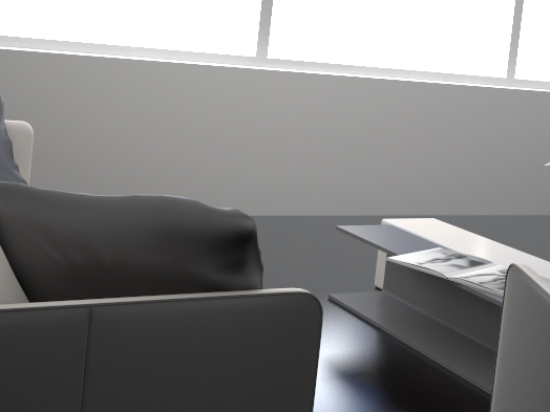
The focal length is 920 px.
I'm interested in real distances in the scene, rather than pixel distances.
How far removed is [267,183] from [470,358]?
230 cm

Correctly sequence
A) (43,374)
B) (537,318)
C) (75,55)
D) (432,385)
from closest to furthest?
(43,374), (537,318), (432,385), (75,55)

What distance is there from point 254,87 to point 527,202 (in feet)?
7.46

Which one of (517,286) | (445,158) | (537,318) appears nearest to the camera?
(537,318)

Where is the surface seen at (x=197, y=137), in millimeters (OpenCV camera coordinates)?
(-439, -389, 5264)

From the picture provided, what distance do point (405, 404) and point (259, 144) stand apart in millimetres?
2649

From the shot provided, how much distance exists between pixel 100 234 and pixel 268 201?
3.84 metres

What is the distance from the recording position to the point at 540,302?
1.98 metres

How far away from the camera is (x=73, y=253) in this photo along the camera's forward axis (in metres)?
1.75

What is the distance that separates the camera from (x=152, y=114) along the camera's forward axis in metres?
5.11

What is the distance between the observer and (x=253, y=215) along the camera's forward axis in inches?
218

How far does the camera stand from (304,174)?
563cm

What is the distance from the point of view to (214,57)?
17.8ft

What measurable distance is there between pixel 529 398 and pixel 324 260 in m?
2.70

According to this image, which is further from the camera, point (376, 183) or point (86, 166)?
point (376, 183)

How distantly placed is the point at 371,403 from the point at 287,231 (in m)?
2.27

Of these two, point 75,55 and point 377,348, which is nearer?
point 377,348

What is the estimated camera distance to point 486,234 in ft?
18.7

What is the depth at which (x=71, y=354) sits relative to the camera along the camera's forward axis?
1577 millimetres

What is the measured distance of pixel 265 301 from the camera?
5.71 feet

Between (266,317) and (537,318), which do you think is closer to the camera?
(266,317)

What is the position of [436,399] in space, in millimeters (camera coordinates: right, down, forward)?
(519, 616, 3096)

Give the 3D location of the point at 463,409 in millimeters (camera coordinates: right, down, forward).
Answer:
(596, 635, 3044)
